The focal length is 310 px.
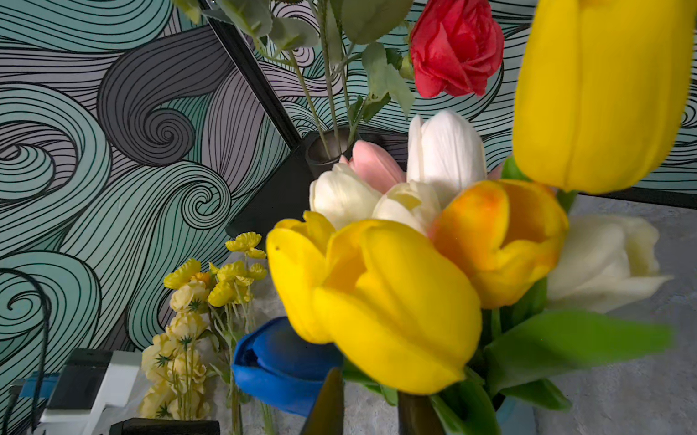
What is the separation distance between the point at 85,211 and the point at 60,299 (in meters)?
0.132

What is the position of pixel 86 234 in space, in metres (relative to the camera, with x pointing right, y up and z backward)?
(-0.416, -0.024, -0.519)

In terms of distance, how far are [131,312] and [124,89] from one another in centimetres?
36.4

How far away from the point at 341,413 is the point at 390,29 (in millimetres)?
229

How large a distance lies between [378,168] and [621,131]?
98 mm

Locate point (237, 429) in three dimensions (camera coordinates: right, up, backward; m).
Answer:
(-0.146, -0.264, -0.425)

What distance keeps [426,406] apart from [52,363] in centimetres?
67.3

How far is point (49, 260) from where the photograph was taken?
0.491 meters

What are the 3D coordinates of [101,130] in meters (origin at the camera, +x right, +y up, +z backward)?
(-0.389, 0.129, -0.510)

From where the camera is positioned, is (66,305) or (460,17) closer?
(460,17)

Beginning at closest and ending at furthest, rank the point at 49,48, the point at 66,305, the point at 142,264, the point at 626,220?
the point at 626,220 → the point at 49,48 → the point at 66,305 → the point at 142,264

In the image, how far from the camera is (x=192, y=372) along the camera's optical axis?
0.461m

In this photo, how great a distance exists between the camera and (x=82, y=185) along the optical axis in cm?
50.5

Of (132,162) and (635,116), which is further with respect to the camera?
(132,162)

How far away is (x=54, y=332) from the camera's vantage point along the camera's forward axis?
0.511 metres

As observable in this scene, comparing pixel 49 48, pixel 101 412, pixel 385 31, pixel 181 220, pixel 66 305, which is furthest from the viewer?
pixel 181 220

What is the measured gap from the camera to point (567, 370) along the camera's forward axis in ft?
0.278

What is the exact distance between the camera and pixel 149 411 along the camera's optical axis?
42.5 cm

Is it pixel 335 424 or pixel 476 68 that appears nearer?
pixel 335 424

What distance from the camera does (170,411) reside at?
44.0cm

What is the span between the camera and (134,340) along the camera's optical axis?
0.598 metres

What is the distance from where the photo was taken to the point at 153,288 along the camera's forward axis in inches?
23.98

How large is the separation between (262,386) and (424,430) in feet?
0.203
